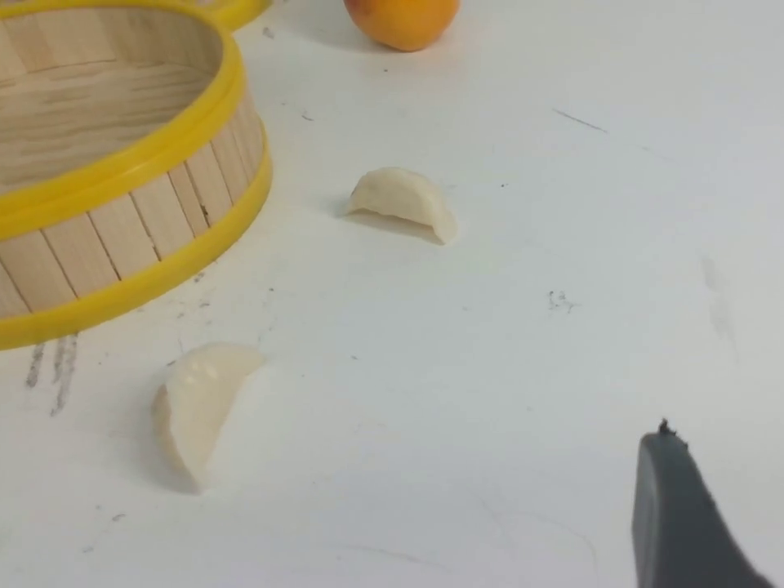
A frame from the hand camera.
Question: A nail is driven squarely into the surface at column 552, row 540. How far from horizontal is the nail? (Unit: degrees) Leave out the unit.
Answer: 90

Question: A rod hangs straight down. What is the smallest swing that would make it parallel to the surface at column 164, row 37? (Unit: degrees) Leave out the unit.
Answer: 7

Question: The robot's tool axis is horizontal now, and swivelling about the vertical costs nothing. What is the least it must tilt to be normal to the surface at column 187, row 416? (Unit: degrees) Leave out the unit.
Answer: 16

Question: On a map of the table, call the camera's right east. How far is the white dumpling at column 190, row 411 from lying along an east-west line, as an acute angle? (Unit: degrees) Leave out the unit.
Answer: 75

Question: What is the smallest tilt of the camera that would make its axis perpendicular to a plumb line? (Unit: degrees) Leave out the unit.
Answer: 42

